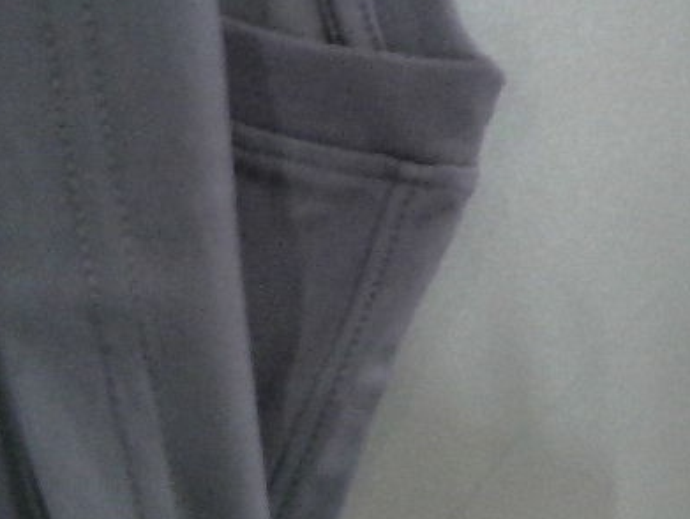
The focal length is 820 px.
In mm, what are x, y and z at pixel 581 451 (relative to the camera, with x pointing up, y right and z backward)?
(-38, 46, -158)

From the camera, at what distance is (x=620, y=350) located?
15.9 cm

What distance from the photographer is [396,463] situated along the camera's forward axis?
0.15 m

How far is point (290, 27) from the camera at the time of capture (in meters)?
0.15

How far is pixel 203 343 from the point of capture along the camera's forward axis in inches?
5.73

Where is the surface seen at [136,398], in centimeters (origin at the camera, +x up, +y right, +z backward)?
(-2.4, -3.6, -14.5)

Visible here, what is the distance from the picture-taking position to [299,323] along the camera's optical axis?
0.15 m

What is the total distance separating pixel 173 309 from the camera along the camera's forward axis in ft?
0.48

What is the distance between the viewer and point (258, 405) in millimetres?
147

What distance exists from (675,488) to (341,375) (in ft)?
0.24

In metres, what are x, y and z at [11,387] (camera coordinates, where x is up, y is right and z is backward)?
(-0.023, -0.059, -0.148)

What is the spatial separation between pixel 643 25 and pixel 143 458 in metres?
0.12

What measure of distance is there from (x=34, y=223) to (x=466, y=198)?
78 millimetres

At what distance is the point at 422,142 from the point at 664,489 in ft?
0.28

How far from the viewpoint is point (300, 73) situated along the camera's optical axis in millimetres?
145

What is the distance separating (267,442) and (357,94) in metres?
0.06

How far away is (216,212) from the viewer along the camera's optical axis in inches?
5.71

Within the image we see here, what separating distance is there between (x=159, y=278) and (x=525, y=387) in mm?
71
